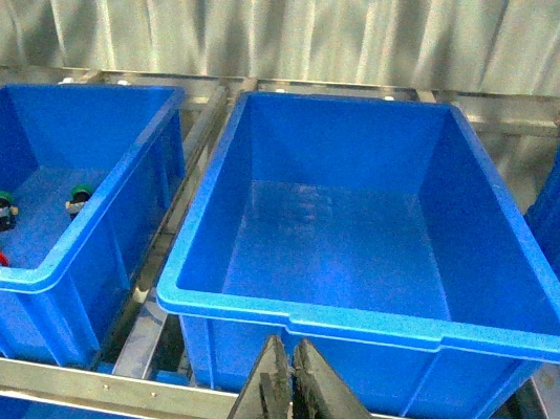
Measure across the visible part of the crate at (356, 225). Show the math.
Real size: about 35.7 cm
Opposite edges: (182, 228), (555, 278)
Size in pixels = sqrt((555 - 182)^2 + (278 - 228)^2) = 376 px
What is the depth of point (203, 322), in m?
0.373
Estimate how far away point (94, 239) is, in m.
0.452
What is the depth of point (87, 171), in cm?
84.7
